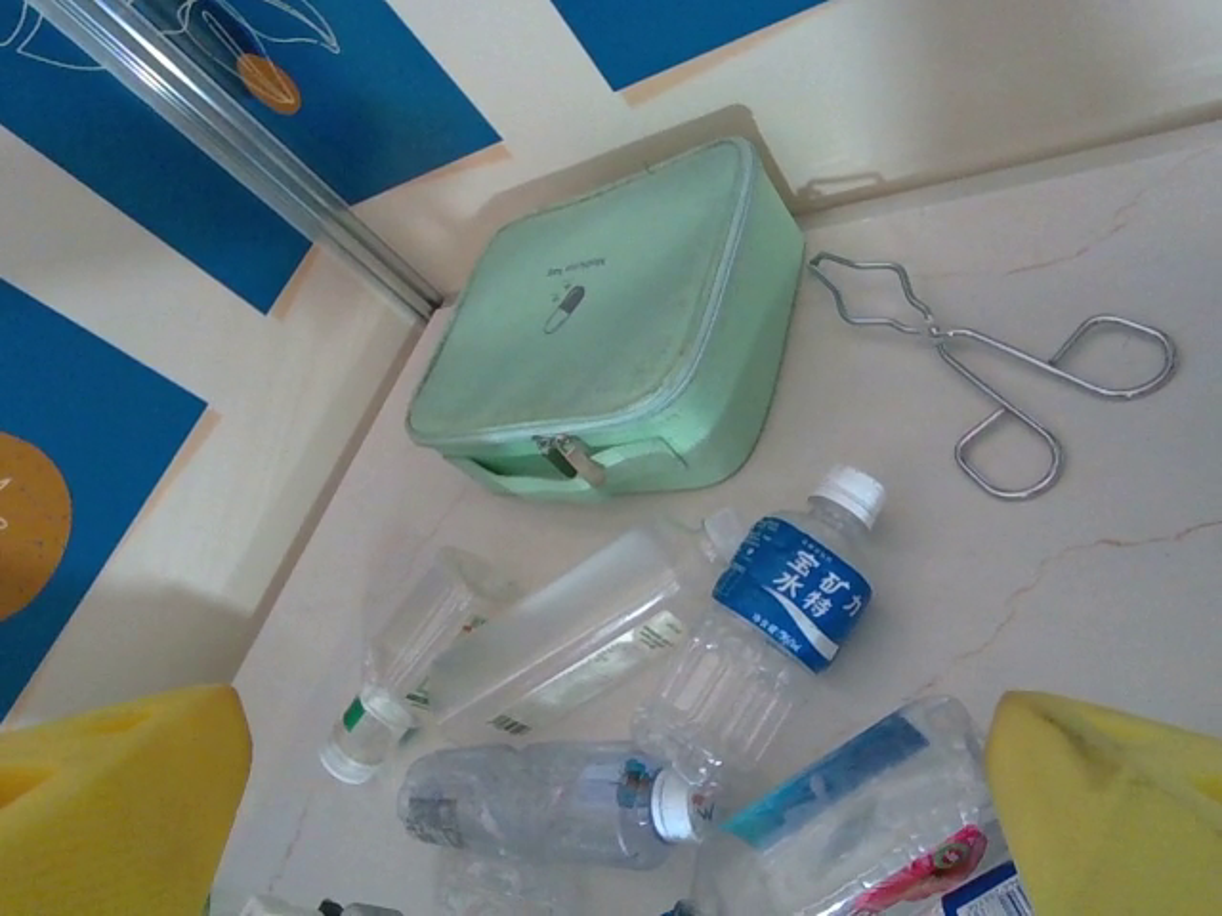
Which side, right or left, should the arm veer to deliberately nudge the white cap at pixel (850, 487)? -> right
To spot the white cap at pixel (850, 487) near the end of an edge-to-edge sweep of the photo, should the sweep begin at the right or left edge? -> left
